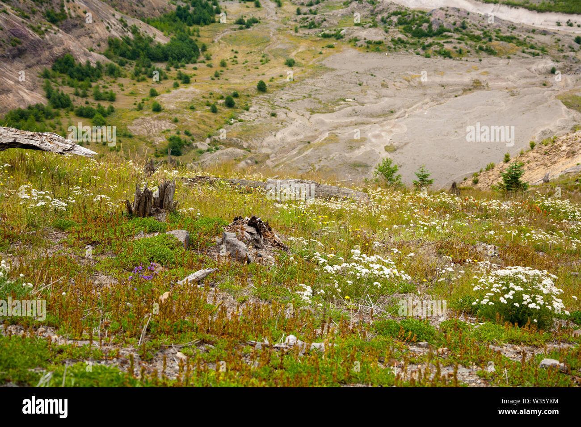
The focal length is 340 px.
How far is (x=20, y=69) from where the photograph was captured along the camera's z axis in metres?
76.4

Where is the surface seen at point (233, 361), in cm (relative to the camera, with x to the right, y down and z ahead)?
(-54, 141, 324)

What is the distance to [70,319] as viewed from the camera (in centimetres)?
369

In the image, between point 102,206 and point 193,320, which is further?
point 102,206

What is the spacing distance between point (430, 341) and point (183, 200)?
677 cm

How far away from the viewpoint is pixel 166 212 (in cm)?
758

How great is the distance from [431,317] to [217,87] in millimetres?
75173

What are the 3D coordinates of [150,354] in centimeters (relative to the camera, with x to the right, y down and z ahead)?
(-138, 139, 335)

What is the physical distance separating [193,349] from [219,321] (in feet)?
1.44

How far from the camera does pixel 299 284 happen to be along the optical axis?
205 inches

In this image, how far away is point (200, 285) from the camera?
518 centimetres

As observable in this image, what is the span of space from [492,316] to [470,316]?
12.5 inches

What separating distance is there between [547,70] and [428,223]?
8390 centimetres

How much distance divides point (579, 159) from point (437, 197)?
40.8ft

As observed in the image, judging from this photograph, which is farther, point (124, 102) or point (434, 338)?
point (124, 102)

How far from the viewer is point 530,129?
44.5 metres

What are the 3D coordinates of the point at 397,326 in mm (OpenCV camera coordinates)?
(1444, 1528, 4594)

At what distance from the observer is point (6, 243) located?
544cm

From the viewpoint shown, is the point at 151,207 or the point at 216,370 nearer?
the point at 216,370

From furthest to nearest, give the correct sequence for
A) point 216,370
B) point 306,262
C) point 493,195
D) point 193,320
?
1. point 493,195
2. point 306,262
3. point 193,320
4. point 216,370

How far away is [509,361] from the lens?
389cm

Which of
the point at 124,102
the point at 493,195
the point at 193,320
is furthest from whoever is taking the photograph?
the point at 124,102
